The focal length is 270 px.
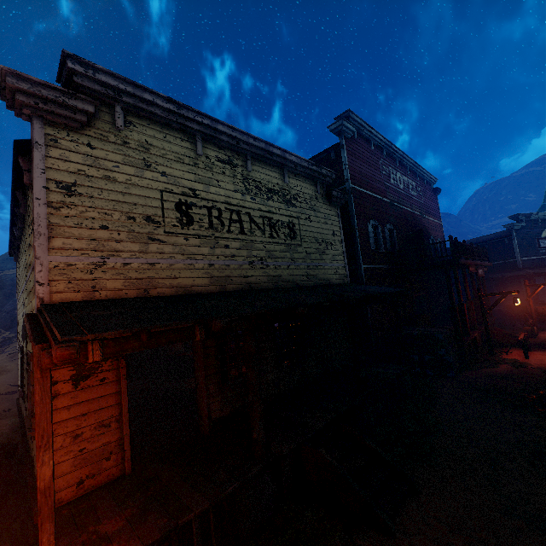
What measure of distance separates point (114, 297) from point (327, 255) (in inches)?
301

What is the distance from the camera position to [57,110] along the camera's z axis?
197 inches

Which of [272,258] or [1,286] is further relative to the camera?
[1,286]

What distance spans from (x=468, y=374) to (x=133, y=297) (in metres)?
12.7

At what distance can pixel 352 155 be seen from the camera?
13930mm

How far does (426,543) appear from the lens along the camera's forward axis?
4.13 meters

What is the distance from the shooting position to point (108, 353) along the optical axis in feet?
11.1

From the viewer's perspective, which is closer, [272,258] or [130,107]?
[130,107]

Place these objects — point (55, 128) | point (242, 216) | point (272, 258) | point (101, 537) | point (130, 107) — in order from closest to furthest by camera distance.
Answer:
point (101, 537) < point (55, 128) < point (130, 107) < point (242, 216) < point (272, 258)

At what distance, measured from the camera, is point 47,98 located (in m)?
4.86

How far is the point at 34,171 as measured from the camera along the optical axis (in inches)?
188

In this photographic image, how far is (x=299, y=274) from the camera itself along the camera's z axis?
9.38 meters

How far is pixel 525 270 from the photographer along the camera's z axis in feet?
71.2

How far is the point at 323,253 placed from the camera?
34.8 feet

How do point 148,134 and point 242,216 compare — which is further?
point 242,216

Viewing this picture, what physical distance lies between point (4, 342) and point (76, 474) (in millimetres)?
26857

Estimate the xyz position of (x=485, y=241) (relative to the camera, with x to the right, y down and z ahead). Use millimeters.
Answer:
(19906, -2992, 25531)

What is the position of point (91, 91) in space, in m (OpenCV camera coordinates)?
(-3.68, -3.68, 5.55)

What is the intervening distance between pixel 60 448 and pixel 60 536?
1.18 metres

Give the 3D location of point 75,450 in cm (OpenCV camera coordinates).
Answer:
(-334, 301, 462)

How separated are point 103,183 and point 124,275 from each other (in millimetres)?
1905

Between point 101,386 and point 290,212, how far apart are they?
7248mm

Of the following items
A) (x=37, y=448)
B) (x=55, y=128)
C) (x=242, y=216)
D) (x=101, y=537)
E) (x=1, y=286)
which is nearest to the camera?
(x=37, y=448)
